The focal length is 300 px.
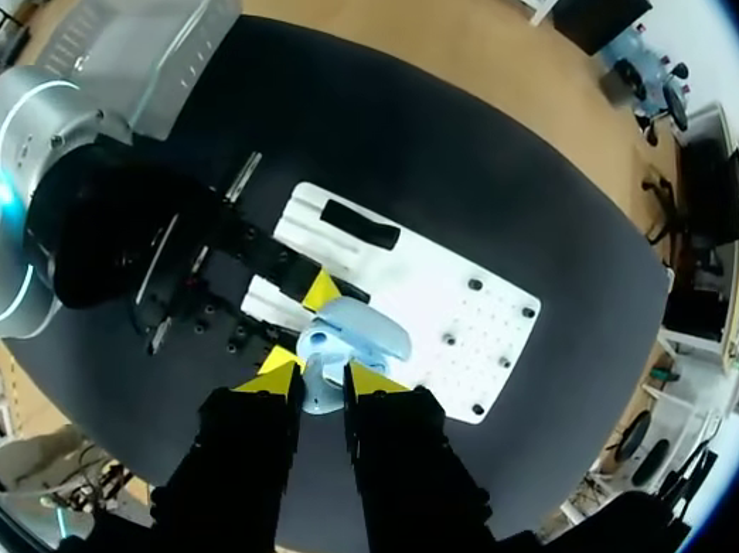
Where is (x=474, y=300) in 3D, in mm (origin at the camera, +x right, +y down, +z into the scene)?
(108, 25, 294)

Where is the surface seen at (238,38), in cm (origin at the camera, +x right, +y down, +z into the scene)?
(-14.7, -28.2, 24.6)

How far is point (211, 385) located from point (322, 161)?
259 millimetres

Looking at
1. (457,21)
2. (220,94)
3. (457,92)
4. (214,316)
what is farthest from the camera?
(457,21)

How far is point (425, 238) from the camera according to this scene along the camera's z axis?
0.29 metres

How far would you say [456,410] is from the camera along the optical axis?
0.30 m

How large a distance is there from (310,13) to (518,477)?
5.362 ft

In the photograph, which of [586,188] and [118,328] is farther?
[586,188]

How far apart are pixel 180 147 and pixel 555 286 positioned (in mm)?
453

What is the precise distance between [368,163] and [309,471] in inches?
13.72

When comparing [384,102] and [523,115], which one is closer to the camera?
[384,102]

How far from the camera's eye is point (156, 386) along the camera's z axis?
265 mm

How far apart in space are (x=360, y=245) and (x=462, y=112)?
0.617ft

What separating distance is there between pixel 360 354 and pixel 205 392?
234 mm

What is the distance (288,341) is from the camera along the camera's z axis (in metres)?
0.16

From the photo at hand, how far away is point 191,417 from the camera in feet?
0.89

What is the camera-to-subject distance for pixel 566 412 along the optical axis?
0.33 metres

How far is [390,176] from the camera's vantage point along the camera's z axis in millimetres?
279

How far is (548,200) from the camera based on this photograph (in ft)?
0.99

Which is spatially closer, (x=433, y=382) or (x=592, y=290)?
(x=433, y=382)

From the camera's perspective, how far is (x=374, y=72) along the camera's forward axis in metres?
0.27

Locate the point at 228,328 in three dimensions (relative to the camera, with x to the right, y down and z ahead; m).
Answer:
(-0.073, 0.029, 0.144)

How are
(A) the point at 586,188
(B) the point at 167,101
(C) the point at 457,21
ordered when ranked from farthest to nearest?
(C) the point at 457,21 > (A) the point at 586,188 > (B) the point at 167,101
